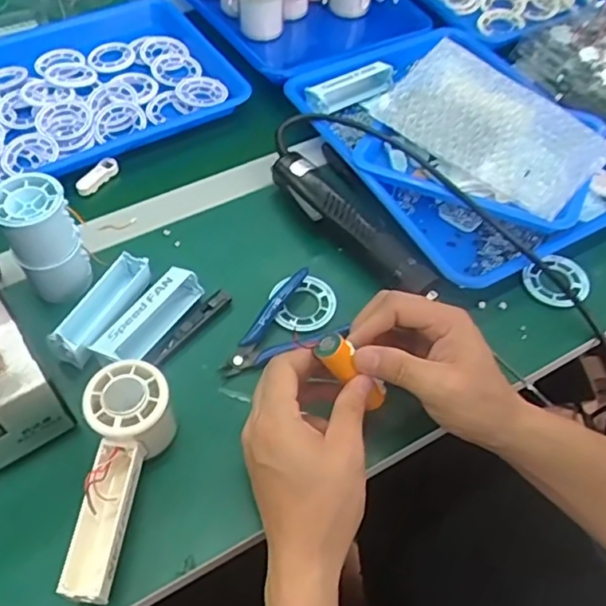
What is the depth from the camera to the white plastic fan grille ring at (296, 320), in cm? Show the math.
Edges: (268, 298), (336, 298)
Physical size across the line of sight ≈ 6.0 cm
Size in pixels = 336 - 268 = 68 px
Focal length ≈ 610 px
Depth = focal length · physical size / size in pixels = 610 · 6.0 / 68 = 53.8 cm
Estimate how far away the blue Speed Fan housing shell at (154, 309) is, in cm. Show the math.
Edges: (103, 365), (195, 274)
Physical size across the line of sight ≈ 10.8 cm
Size in pixels = √((195 - 103)² + (365 - 274)²) = 129 px
Depth = focal length · physical size / size in pixels = 610 · 10.8 / 129 = 51.1 cm
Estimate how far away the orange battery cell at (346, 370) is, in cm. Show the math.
Edges: (322, 338), (382, 404)
Physical size across the line of sight ≈ 6.4 cm
Size in pixels = √((382 - 322)² + (404 - 338)²) = 89 px
Depth = focal length · physical size / size in pixels = 610 · 6.4 / 89 = 43.9 cm
